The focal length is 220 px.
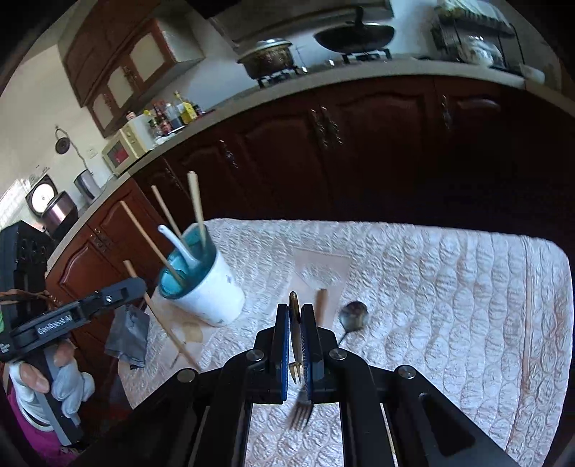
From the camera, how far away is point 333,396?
66 mm

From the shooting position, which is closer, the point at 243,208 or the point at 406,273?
the point at 406,273

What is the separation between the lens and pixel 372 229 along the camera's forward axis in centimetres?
31.2

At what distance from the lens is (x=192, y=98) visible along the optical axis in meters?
1.141

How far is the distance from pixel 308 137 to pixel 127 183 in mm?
1129

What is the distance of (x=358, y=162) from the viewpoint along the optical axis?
28.47 inches

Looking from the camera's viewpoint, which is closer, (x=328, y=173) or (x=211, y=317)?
(x=211, y=317)

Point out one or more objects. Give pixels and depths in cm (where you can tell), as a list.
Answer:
- grey bag [128, 334]: 34.5 cm
- larger fork [301, 413]: 22.1 cm
- metal spoon [354, 316]: 27.3 cm
- quilted white cloth [431, 287]: 25.3 cm
- small dark-handled fork [295, 334]
- white ceramic spoon [180, 244]: 34.4 cm

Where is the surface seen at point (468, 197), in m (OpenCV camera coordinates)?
(0.700, -0.228, 0.633)

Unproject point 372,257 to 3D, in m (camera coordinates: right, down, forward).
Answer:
(0.120, 0.003, 0.305)

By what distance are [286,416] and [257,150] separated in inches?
33.45

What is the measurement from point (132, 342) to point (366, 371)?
46.3 centimetres

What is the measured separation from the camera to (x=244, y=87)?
104.2cm

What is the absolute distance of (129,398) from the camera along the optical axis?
296 millimetres

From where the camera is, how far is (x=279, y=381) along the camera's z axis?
69mm

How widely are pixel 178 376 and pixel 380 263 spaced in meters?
0.291

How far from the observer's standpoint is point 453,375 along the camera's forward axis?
0.179m

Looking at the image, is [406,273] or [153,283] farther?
[153,283]
